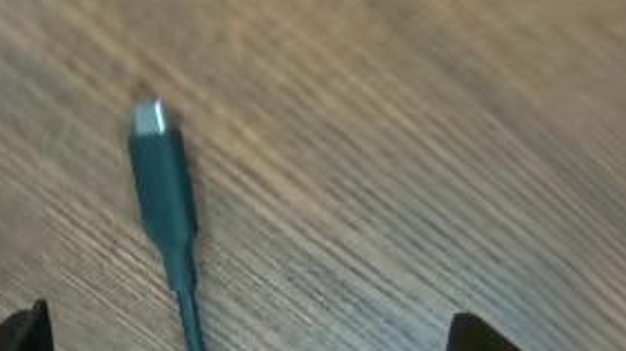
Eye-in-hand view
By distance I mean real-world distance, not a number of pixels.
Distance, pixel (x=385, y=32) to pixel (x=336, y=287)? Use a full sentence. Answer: The segment joining pixel (x=385, y=32) and pixel (x=336, y=287) has a length of 6.0 cm.
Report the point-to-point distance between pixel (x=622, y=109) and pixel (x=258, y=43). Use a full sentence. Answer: The segment joining pixel (x=622, y=109) and pixel (x=258, y=43) has a length of 9.3 cm.
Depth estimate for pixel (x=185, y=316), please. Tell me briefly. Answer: Pixel (x=185, y=316) is at a depth of 16.2 cm.
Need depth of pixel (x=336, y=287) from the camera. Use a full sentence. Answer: Seen from the camera, pixel (x=336, y=287) lies at a depth of 17.2 cm.
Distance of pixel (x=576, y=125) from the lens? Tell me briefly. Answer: Pixel (x=576, y=125) sits 18.1 cm from the camera.
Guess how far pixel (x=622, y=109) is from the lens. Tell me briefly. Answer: Along the camera's viewing axis, pixel (x=622, y=109) is 18.4 cm out.
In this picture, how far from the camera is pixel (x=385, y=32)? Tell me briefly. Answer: Pixel (x=385, y=32) has a depth from the camera of 16.3 cm.
